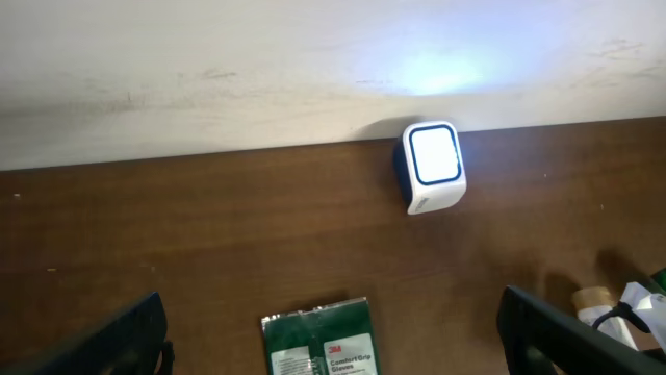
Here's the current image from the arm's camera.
Which way to the green packet from the tool tip, left or right?
=> left
how far in front of the tool tip is the green packet, along the approach
Give it in centimeters.
=> 23.6 cm
